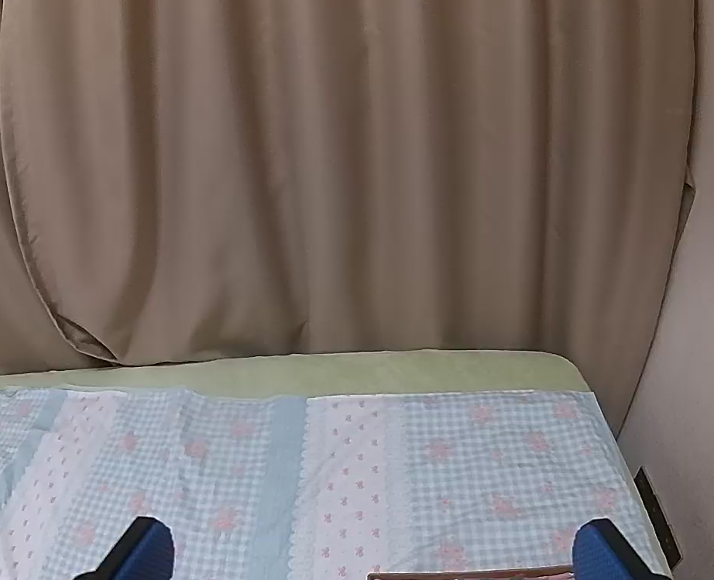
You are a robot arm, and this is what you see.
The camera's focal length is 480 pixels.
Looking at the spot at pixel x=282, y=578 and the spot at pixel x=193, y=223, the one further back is the spot at pixel x=193, y=223.
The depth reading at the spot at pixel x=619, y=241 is 33.0 inches.
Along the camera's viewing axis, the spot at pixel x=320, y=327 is 40.3 inches out.
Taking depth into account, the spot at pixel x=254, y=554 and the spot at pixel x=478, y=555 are 12.5 inches apart.
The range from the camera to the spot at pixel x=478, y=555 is 21.8 inches.
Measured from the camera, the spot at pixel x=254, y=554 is 22.9 inches away.
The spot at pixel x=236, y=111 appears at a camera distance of 31.4 inches.
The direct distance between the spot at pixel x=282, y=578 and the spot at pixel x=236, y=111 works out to 29.9 inches.
